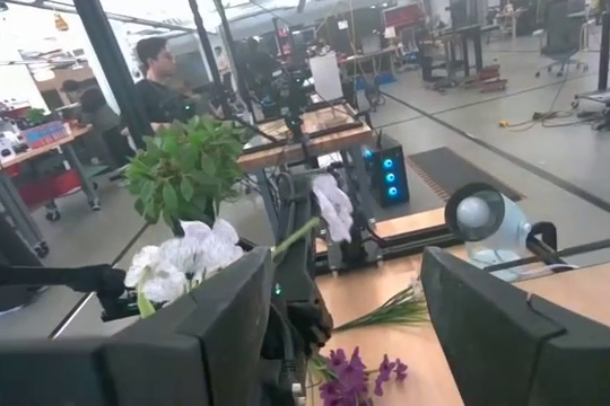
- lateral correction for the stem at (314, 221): Left.
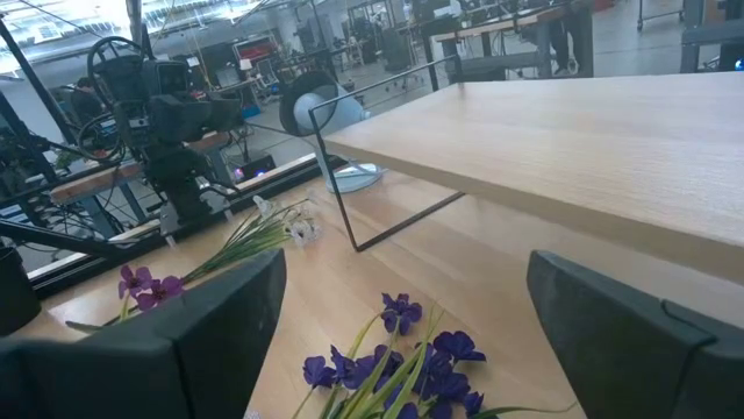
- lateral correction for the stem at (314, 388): Left.
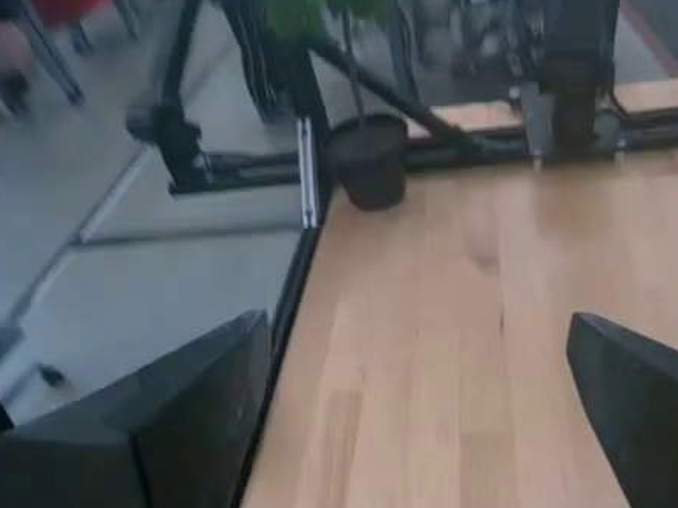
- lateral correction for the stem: Left.
